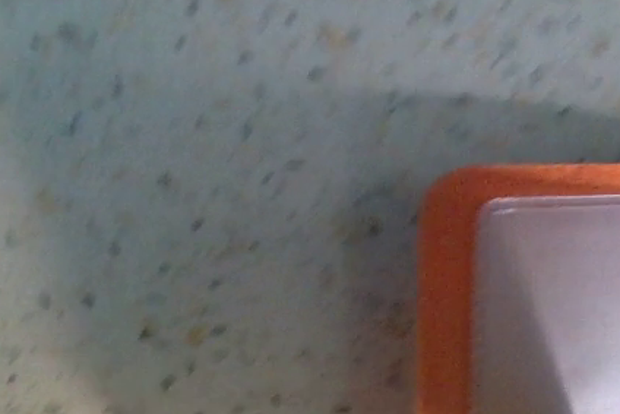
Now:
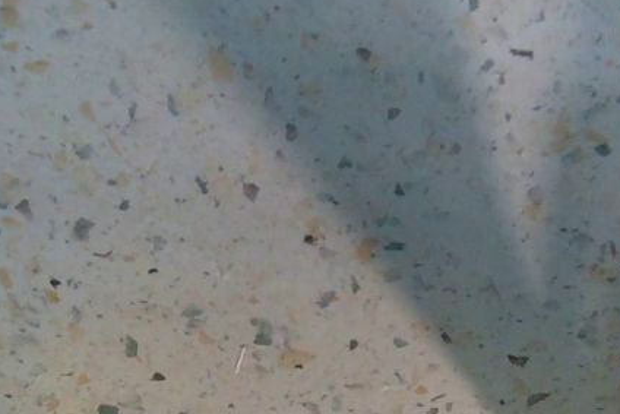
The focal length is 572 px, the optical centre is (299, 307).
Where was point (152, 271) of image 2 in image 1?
[10, 377]
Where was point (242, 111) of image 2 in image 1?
[67, 240]
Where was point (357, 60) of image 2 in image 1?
[155, 189]
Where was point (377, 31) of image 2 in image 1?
[167, 166]
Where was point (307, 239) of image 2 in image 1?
[138, 333]
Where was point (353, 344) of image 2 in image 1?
out of view
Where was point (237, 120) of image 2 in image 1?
[64, 247]
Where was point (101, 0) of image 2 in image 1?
out of view
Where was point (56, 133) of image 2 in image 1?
out of view
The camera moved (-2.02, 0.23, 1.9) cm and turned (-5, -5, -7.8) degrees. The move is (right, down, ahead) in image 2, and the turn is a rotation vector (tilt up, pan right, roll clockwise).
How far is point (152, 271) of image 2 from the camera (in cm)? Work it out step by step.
Match in image 1: (10, 377)
Lens distortion: small
With the camera's turn undone = (10, 377) rotated by (5, 5, 7.8) degrees = (68, 290)
Disparity in x = 68 - 152 = -84 px
Pixels from centre = 68 - 299 = -231 px
Depth = (focal length * move right - pixels from centre * move ahead) / disparity = (572 * (-2.02) - (-231) * 1.9) / (-84) = (-1155.44 - (-438.9)) / (-84) = -716.54 / (-84) = 8.5 cm
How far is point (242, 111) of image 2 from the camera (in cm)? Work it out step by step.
Match in image 1: (67, 240)
Lens distortion: small
With the camera's turn undone = (67, 240) rotated by (5, 5, 7.8) degrees = (134, 164)
Disparity in x = 134 - 242 = -108 px
Pixels from centre = 134 - 299 = -165 px
Depth = (focal length * move right - pixels from centre * move ahead) / disparity = (572 * (-2.02) - (-165) * 1.9) / (-108) = (-1155.44 - (-313.5)) / (-108) = -841.94 / (-108) = 7.8 cm
